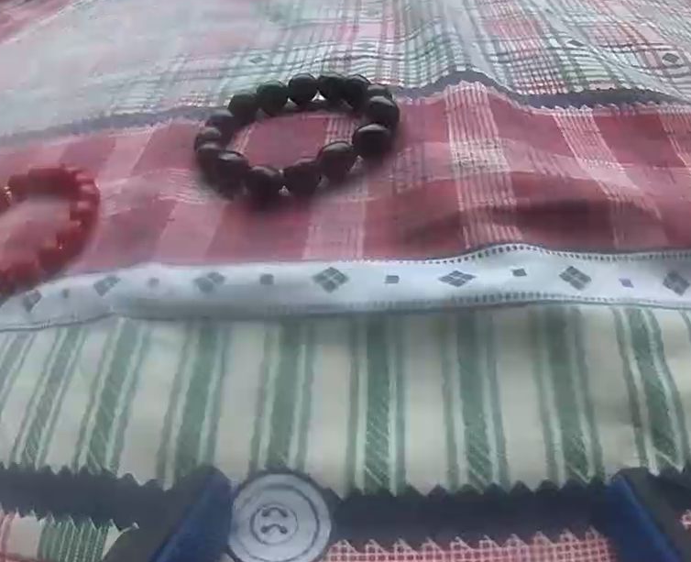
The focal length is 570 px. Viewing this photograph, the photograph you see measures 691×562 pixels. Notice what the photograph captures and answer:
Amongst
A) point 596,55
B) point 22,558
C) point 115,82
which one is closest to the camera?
point 22,558

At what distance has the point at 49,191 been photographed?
0.666 feet

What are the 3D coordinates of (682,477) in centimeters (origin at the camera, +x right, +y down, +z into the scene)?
(7.4, 4.3, 10.3)

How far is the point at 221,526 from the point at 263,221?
3.82 inches

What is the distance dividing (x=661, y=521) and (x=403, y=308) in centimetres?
8.1

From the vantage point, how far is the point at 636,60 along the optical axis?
23.4cm

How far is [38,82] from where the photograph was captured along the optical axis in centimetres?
28.3

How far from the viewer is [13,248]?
18.3 cm

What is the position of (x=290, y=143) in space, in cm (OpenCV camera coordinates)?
(-2.1, -5.0, 20.2)

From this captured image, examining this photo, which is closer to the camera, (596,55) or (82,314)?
(82,314)

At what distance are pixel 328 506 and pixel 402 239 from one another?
79mm

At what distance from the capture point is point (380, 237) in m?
0.162

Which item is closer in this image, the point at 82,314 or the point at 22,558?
the point at 22,558

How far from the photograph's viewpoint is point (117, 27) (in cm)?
32.2

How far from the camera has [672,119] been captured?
197mm

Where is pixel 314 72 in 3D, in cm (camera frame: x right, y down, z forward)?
(-1.5, -9.1, 23.5)

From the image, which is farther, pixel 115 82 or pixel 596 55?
pixel 115 82

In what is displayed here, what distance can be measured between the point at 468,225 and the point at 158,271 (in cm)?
9.0

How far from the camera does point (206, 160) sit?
7.63 inches

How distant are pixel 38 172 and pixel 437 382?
0.595ft

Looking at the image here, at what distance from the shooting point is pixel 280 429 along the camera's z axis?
0.124 meters

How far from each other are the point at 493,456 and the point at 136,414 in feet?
0.276

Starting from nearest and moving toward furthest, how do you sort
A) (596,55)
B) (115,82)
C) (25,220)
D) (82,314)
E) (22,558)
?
(22,558), (82,314), (25,220), (596,55), (115,82)
